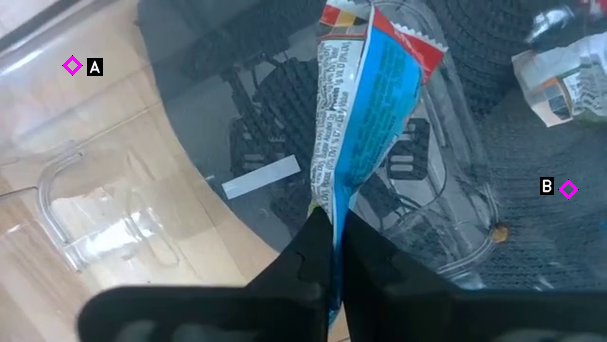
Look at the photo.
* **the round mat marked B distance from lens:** 6.2 inches
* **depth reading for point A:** 6.3 inches
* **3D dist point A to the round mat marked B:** 10.4 inches
